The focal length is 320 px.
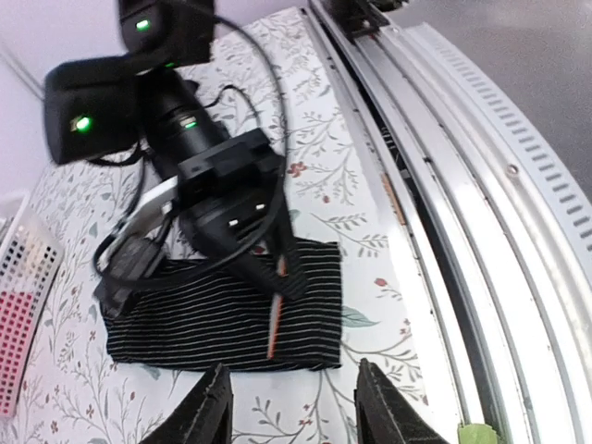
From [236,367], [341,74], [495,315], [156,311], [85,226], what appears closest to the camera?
[495,315]

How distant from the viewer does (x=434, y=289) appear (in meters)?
0.209

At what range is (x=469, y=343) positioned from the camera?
7.08 inches

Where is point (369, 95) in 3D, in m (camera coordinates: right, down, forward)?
(0.086, -0.137, 0.331)

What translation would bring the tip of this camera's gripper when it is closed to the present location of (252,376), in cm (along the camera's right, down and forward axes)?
(-2.9, 6.1, 11.0)

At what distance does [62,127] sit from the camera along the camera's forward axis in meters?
0.148

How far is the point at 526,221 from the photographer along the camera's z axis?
186 mm

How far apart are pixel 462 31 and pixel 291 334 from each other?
0.416 m

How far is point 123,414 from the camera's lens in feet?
0.706

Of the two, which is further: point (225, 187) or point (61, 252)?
point (61, 252)

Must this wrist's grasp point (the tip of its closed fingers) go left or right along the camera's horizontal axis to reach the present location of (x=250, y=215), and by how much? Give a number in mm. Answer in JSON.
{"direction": "left", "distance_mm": 28}

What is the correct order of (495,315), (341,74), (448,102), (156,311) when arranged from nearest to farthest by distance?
1. (495,315)
2. (156,311)
3. (448,102)
4. (341,74)

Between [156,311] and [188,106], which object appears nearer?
[188,106]

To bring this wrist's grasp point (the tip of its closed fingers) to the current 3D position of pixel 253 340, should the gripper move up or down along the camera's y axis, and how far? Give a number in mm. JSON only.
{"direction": "down", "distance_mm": 34}

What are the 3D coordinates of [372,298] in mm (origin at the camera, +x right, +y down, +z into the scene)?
(54, 55, 206)

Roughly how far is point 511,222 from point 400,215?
0.095m

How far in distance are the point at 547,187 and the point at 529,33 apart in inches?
10.53

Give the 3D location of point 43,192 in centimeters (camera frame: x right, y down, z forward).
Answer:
(-56.0, -5.5, 55.0)

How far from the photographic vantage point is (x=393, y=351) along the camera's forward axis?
181mm

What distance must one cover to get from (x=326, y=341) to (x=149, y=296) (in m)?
0.164

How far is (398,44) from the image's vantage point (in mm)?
353

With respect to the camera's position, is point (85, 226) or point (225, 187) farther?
point (85, 226)

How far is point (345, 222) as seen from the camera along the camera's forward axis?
0.806 ft

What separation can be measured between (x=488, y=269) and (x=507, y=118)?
152 millimetres

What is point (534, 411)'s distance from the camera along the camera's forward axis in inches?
4.95

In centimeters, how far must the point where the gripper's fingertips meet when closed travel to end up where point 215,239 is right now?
11.0

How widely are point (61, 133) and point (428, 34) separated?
423 mm
